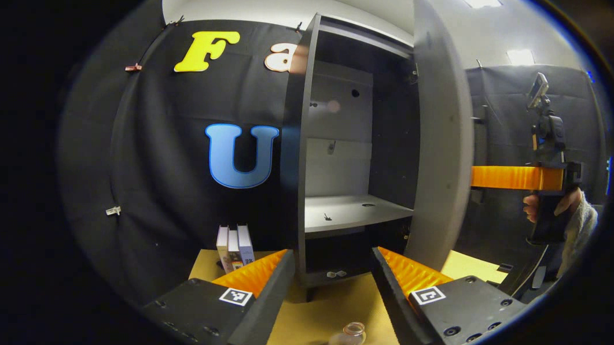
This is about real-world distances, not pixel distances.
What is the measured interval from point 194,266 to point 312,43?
0.952 metres

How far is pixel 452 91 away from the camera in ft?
1.086

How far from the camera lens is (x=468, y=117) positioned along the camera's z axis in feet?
0.983

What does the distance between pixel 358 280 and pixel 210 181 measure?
745mm

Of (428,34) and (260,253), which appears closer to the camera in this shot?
(428,34)

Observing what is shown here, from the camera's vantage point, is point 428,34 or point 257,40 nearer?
point 428,34

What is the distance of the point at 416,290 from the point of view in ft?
0.244

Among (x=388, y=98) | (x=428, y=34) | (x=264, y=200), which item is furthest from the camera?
(x=264, y=200)

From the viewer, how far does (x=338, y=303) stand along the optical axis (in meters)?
0.466

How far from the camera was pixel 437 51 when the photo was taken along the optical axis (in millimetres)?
336

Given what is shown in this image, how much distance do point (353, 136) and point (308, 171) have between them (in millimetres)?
245

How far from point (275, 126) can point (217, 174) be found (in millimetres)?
342

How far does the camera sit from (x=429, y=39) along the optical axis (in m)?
0.348

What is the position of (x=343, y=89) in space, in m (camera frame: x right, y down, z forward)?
(0.143, -0.387, 0.683)

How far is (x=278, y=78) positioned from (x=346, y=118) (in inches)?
15.46

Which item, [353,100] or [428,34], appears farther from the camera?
[353,100]

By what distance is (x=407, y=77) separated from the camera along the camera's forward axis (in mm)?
502

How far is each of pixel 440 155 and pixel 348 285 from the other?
0.596 meters

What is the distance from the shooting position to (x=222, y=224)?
741 millimetres

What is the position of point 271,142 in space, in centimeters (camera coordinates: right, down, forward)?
(-15.3, -14.4, 77.3)

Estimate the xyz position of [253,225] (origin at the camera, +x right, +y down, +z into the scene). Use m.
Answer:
(-0.244, 0.269, 0.784)

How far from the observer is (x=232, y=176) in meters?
0.739

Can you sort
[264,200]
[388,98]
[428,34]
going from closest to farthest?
[428,34] → [388,98] → [264,200]
